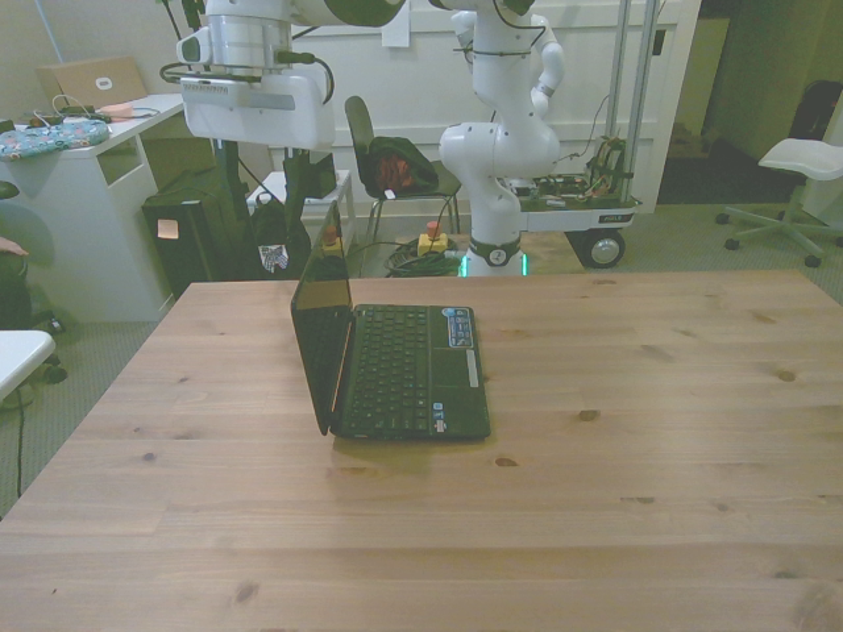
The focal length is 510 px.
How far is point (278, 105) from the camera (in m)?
0.55
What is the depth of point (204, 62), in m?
0.56
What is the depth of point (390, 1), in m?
0.54
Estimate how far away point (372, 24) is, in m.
0.56
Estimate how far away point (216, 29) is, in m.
0.52
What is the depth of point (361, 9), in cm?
53.5
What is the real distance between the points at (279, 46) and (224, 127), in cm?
11.6
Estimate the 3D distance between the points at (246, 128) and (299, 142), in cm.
7.4
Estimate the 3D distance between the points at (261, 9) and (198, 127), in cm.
16.6
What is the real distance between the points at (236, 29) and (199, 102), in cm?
11.7
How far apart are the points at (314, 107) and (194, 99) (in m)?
0.17
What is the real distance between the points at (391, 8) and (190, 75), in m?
0.24
